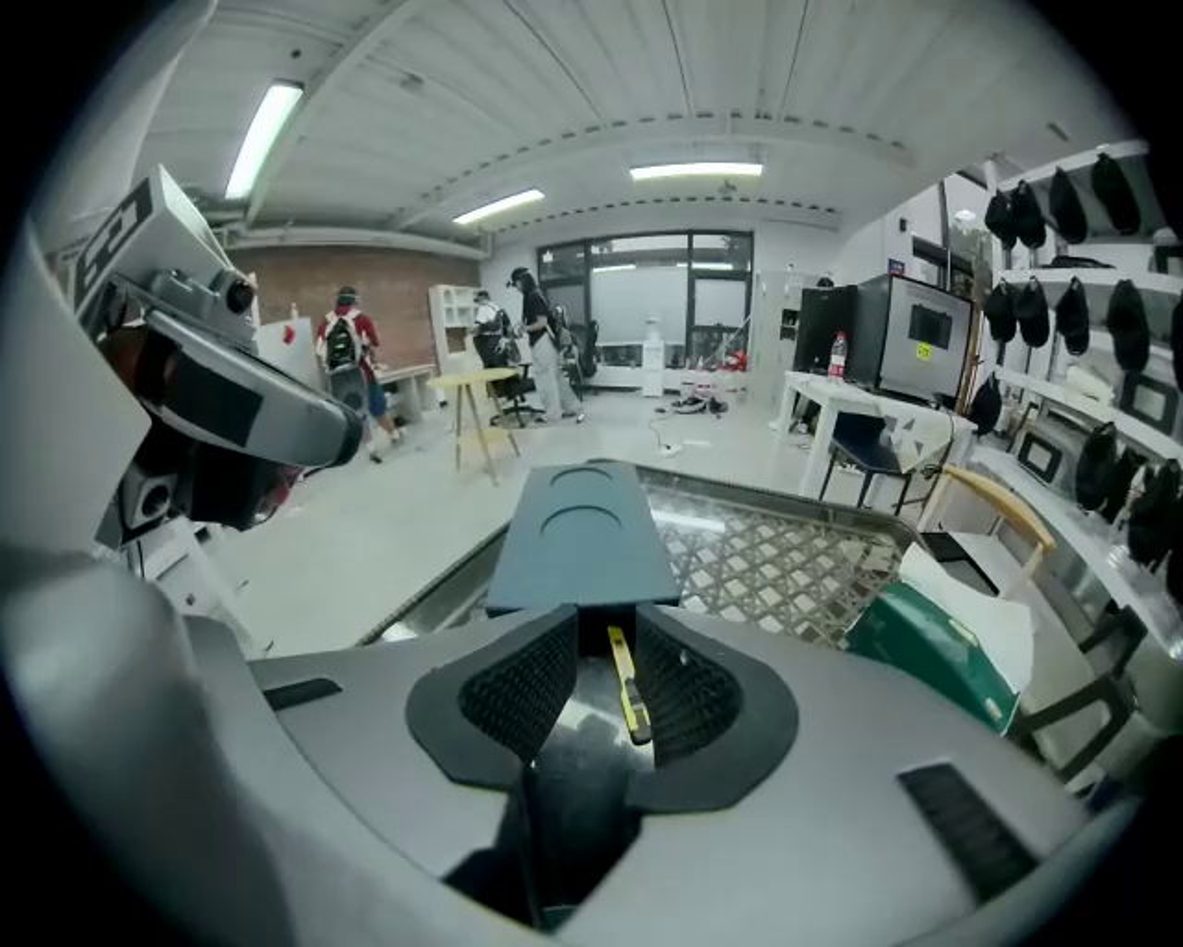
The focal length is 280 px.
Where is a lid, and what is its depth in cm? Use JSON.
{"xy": [579, 539], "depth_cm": 26.2}
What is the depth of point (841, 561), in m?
0.303
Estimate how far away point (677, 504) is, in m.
0.448
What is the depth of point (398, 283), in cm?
294.7
